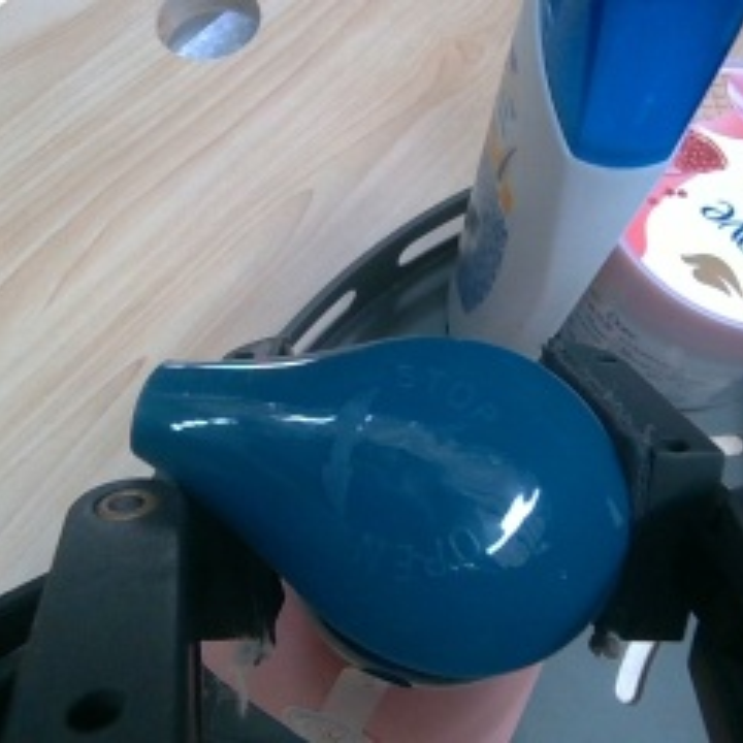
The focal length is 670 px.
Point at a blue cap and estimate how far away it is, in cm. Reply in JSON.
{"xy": [636, 54], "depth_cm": 11.2}
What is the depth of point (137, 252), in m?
0.27
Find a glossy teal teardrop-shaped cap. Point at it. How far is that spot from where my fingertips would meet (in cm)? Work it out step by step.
Where the fingertips would meet: at (417, 410), depth ≈ 11.2 cm
Glossy teal teardrop-shaped cap: at (404, 465), depth ≈ 7.3 cm
Forward = object depth - fingertip depth = 7.3 - 11.2 = -3.9 cm
Right of the fingertips ≈ -0.5 cm
Down from the fingertips ≈ 0.4 cm
Total distance = √(forward² + right² + down²) = √((-3.9)² + (-0.5)² + 0.4²) = 4.0 cm
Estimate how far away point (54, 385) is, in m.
0.25
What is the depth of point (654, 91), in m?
0.12
